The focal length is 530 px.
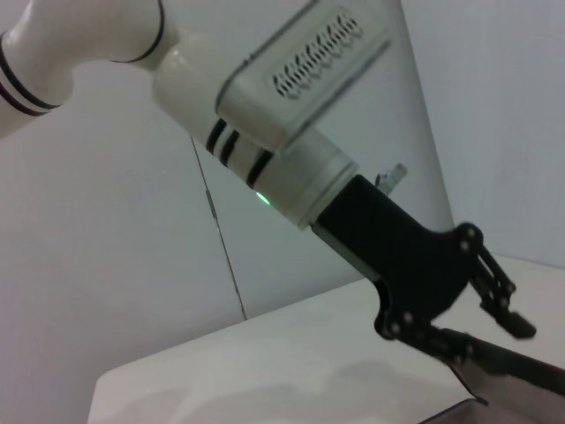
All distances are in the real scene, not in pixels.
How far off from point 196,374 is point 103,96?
38.6cm

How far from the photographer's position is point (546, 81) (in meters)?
0.59

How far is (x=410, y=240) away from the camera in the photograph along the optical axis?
30.8 cm

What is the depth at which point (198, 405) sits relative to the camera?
575mm

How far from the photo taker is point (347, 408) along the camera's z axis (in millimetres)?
494

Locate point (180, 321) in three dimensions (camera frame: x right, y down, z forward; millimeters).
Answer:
(-159, 160, 790)

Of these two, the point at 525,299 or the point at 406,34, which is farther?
the point at 406,34

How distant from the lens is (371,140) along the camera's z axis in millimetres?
812

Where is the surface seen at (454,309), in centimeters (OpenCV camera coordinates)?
(19.7, 11.4, 64.0)

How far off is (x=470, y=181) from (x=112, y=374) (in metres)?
0.56

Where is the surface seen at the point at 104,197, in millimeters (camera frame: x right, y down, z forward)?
(-254, -22, 743)

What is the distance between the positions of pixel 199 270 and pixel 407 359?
0.35 meters

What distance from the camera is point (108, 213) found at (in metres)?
0.75

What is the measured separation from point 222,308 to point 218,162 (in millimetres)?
219

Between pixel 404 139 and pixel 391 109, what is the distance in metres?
0.05

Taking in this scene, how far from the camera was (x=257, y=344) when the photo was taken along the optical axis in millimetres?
691

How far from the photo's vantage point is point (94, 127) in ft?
2.39

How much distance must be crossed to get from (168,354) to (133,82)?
14.75 inches

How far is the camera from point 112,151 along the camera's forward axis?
0.74m
